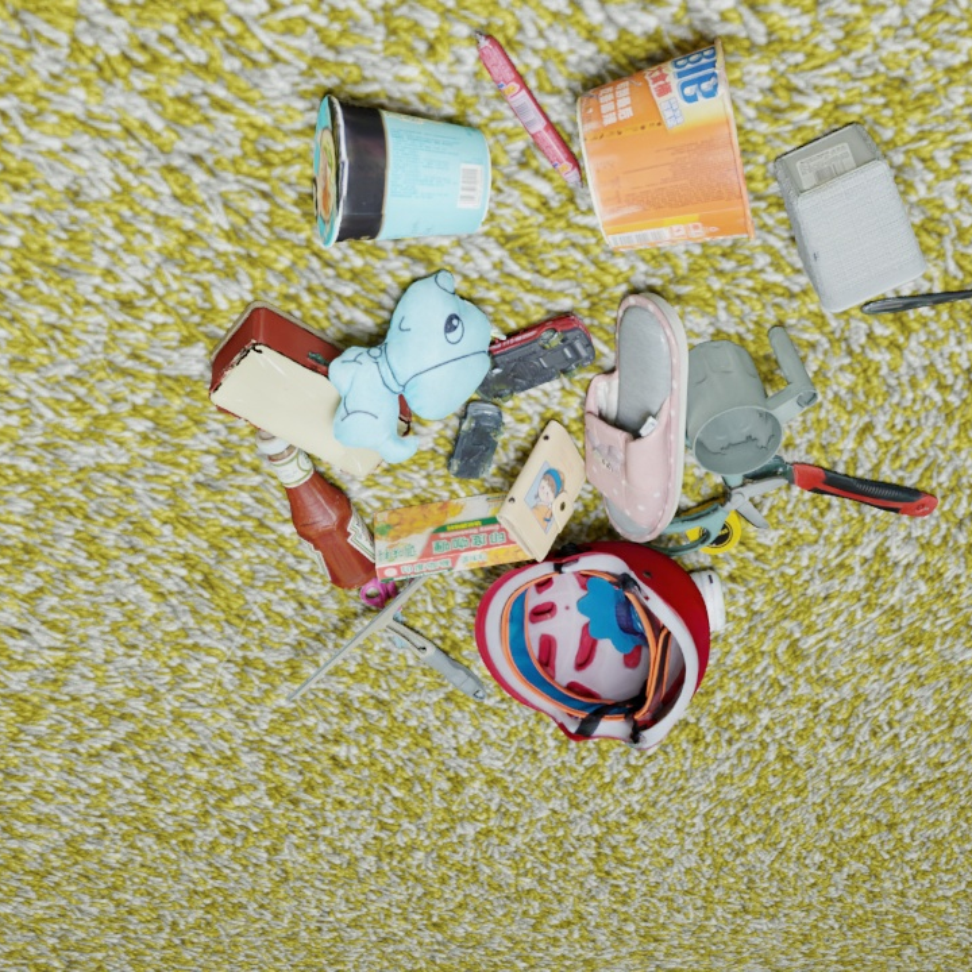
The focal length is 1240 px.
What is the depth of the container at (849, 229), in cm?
102.2
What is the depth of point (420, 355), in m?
1.033
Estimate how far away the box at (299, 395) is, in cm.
108.8
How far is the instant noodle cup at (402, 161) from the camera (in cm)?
94.2
